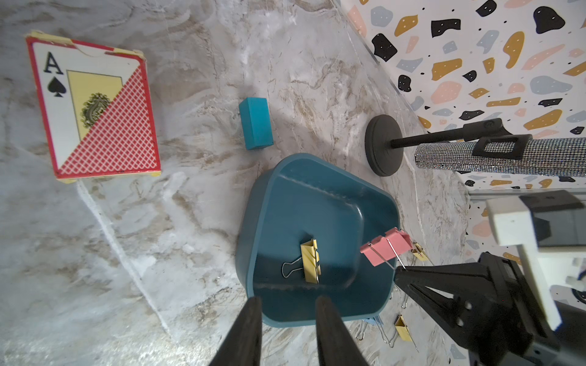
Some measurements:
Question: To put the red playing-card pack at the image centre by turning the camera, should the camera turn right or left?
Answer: left

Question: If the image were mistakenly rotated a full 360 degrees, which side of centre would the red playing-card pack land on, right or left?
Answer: left

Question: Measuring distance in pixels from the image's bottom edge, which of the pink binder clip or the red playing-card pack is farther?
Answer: the red playing-card pack

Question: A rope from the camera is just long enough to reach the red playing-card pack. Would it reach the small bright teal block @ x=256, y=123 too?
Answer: no

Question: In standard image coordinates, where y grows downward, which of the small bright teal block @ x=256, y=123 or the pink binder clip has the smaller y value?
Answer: the small bright teal block

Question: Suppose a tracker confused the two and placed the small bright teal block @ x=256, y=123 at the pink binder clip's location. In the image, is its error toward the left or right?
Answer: right

